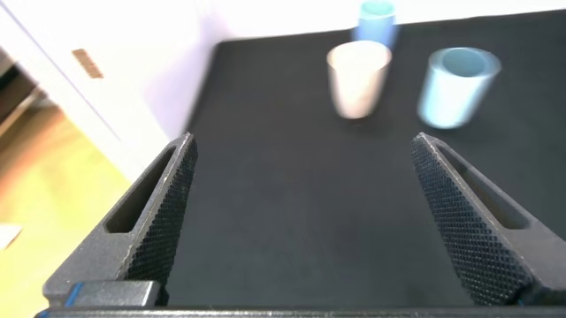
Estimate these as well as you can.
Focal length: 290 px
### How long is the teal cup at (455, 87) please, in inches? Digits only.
4.6

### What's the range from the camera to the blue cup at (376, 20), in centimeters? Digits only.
47.9

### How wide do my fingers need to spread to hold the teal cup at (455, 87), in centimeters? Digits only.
7.9

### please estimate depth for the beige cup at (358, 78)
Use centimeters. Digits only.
40.7

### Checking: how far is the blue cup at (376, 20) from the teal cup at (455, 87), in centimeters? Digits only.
18.7

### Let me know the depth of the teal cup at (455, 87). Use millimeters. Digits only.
373

